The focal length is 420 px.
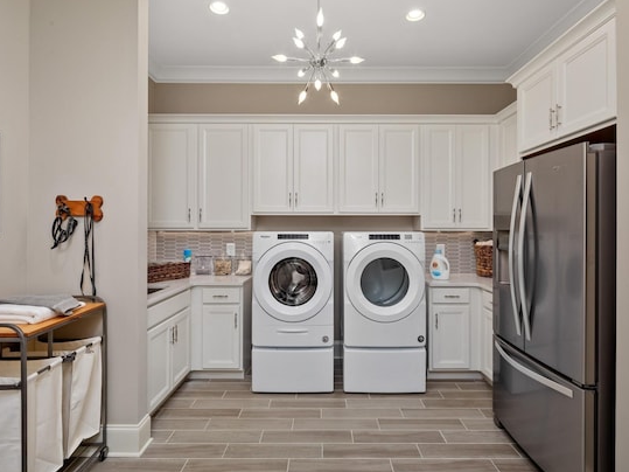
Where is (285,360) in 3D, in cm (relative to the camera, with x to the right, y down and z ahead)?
(-22, 95, 324)

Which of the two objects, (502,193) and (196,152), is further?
(196,152)

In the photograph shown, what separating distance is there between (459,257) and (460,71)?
68.7 inches

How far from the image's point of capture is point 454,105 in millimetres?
4006

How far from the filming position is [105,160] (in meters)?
2.28

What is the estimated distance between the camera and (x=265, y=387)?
323 cm

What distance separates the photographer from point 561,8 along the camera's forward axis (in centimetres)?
290

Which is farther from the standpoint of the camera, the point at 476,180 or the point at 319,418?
the point at 476,180

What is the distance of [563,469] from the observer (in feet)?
6.04

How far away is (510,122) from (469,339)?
1793mm

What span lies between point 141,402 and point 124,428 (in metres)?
0.15

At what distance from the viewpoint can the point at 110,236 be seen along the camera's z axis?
7.46ft

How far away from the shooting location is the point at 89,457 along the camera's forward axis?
7.27 feet

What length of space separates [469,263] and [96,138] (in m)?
3.27

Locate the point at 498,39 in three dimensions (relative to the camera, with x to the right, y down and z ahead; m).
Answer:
(1.47, -1.57, 3.36)

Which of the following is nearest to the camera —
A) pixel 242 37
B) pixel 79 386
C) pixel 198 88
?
pixel 79 386

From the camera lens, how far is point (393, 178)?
371 centimetres

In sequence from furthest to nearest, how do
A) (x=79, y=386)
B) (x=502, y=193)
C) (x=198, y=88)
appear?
(x=198, y=88) → (x=502, y=193) → (x=79, y=386)

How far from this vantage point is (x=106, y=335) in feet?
7.46

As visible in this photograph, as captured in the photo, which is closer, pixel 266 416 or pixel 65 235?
pixel 65 235

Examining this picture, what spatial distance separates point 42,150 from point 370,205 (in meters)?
2.41

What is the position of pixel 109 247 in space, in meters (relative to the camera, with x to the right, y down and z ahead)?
(-1.09, 0.06, 2.27)

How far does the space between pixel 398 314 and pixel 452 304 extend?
524 millimetres
